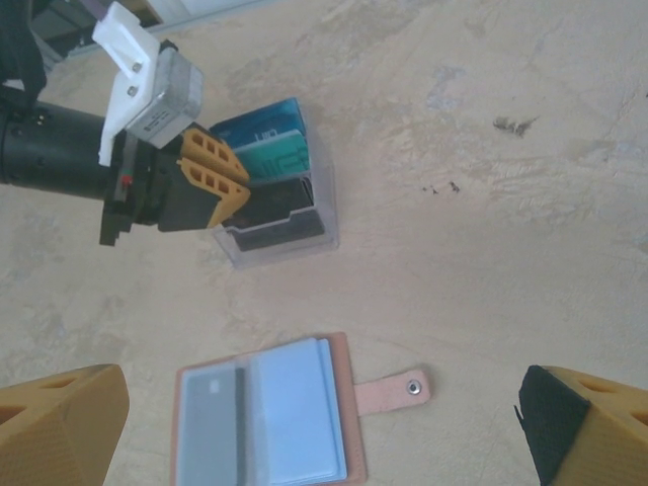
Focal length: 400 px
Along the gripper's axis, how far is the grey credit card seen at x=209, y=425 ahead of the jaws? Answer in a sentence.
For the fingertips to be even with the grey credit card seen at x=209, y=425, the arm must advance 5.8in.
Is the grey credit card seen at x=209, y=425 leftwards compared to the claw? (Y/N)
Y
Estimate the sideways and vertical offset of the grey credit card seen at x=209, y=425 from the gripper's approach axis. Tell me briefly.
Move 3.7in to the left and 8.0in down.
